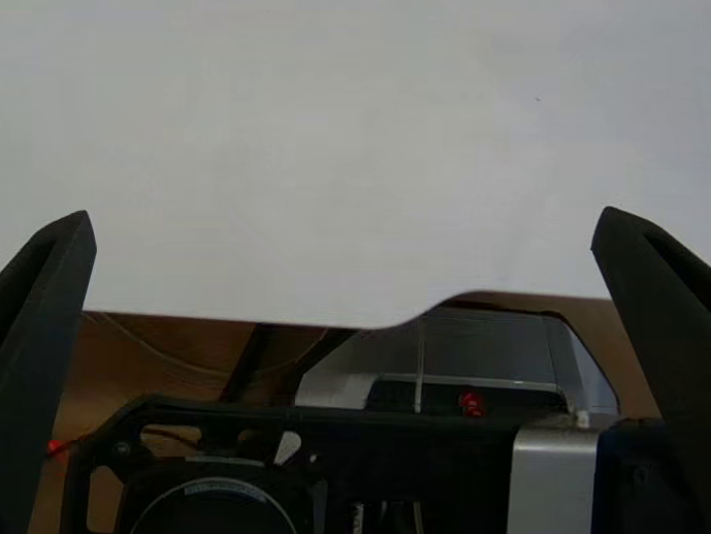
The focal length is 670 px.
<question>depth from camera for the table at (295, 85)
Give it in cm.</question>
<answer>About 35.0cm.</answer>
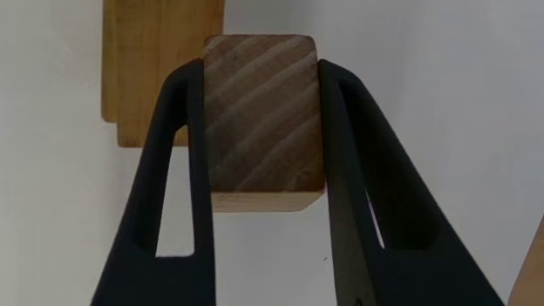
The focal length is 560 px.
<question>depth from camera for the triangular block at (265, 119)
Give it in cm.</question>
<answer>About 11.6cm.</answer>
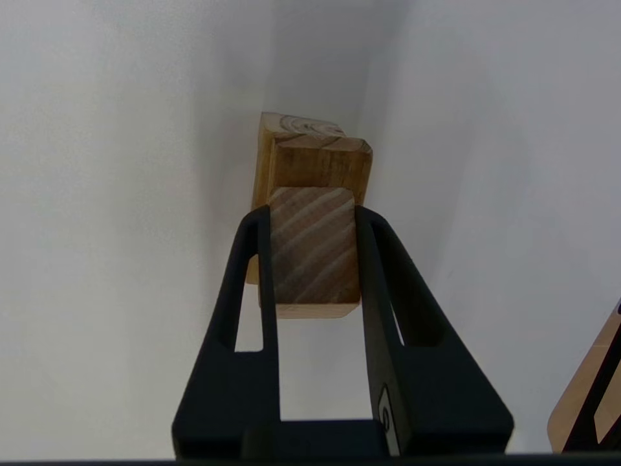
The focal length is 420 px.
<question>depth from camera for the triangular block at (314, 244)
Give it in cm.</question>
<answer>About 11.5cm.</answer>
